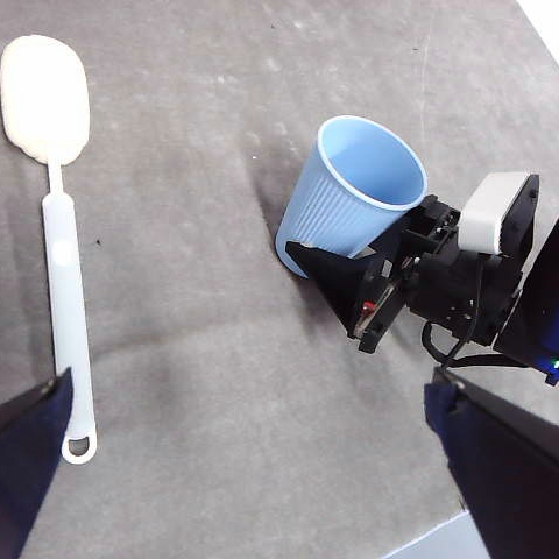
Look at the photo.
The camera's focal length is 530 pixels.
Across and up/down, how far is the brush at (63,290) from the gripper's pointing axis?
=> left 11.2 cm; down 4.4 cm
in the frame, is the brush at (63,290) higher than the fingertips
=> yes
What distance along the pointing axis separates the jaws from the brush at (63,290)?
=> approx. 17.8 cm
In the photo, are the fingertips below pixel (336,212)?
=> yes
